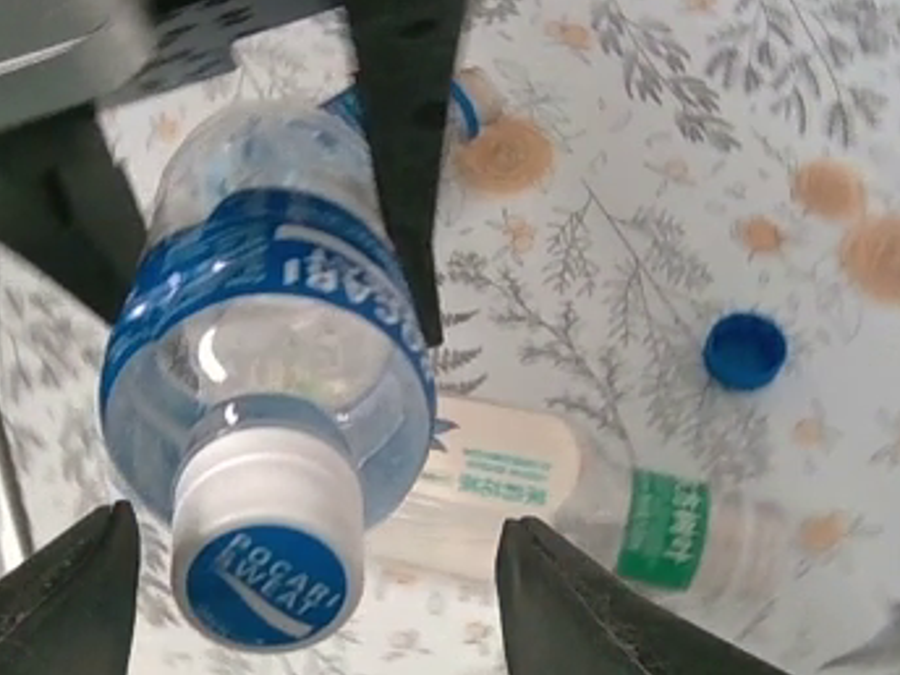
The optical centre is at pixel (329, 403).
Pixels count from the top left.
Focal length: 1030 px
[request] vector from the fingertips to the wider bottle, camera axes (x right, y down, z forward), in cm?
[reply] [7.1, 0.9, 20.0]
[request] vector from the fingertips to the blue logo, camera axes (x right, y down, z forward), in cm?
[reply] [-0.8, 0.4, 0.3]
